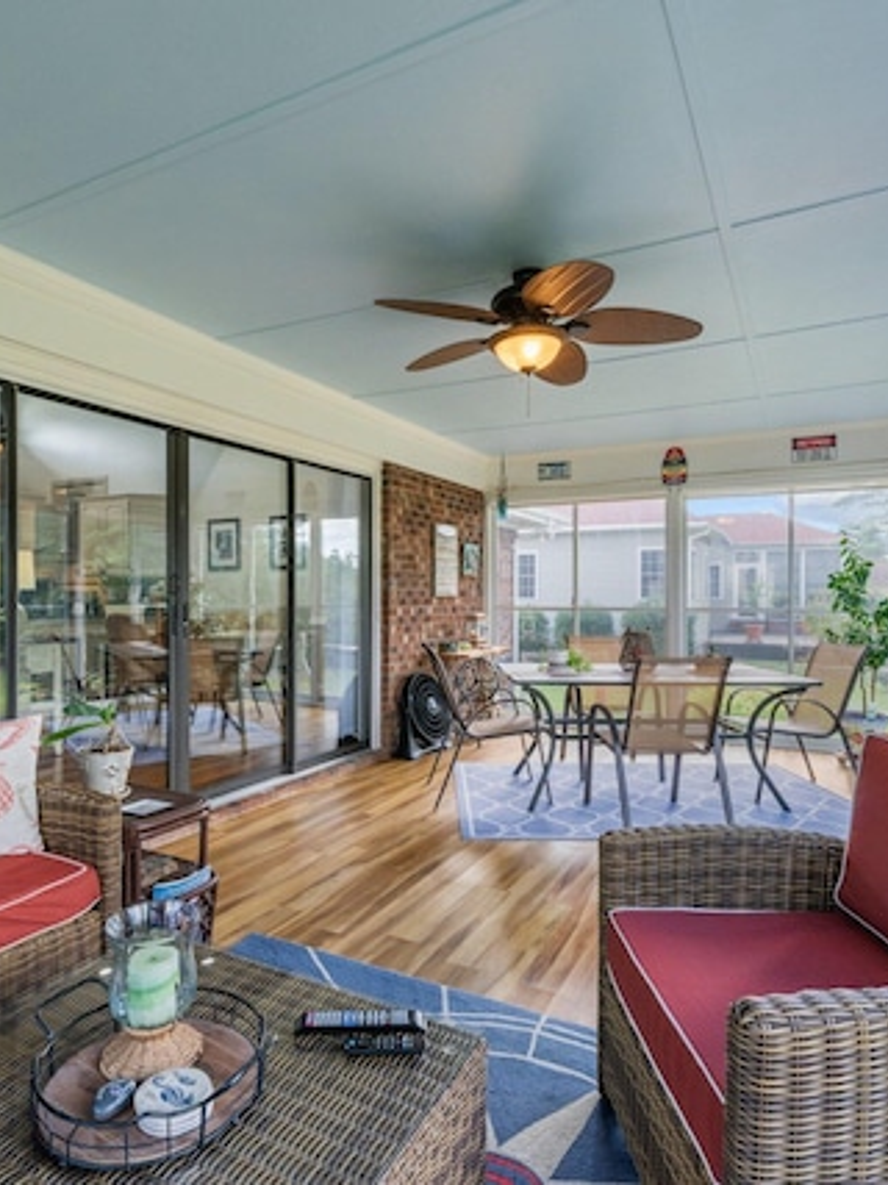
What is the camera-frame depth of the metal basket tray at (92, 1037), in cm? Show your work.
Edges: (31, 1071), (266, 1071)
Real span parallel to the image plane ≈ 36.2 cm
Span in the image = 266 − 31 = 235 px
Focal length ≈ 720 px
Distance from the camera = focal length × real span ÷ span in the image = 720 × 36.2 ÷ 235 = 110.9 cm
